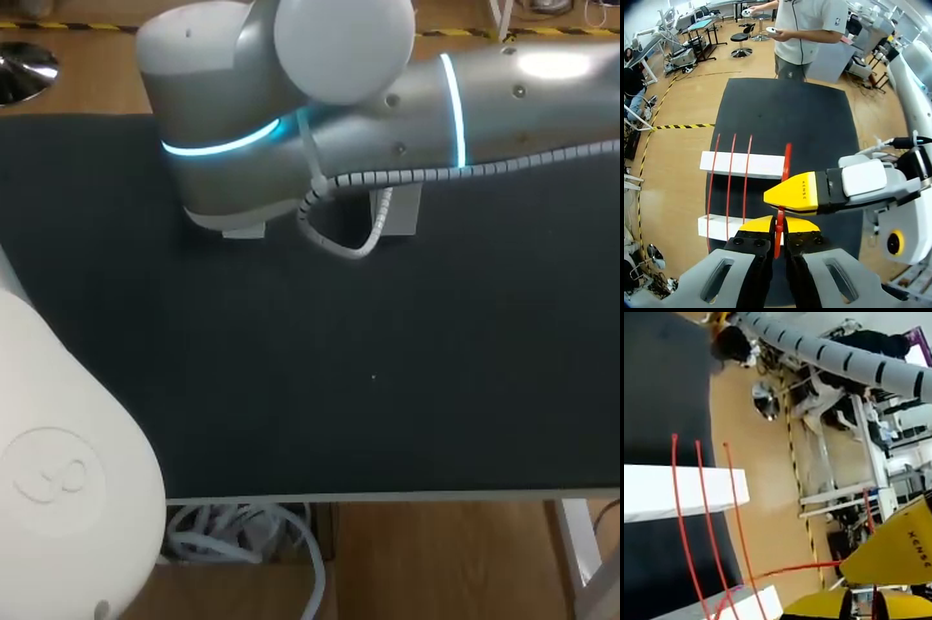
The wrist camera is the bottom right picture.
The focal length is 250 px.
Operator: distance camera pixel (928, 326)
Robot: 268.3 cm
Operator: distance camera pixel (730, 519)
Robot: 151.0 cm
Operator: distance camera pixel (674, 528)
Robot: 43.6 cm
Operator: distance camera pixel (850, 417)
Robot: 310.3 cm
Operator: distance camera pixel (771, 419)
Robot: 216.7 cm
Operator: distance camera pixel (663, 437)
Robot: 46.5 cm
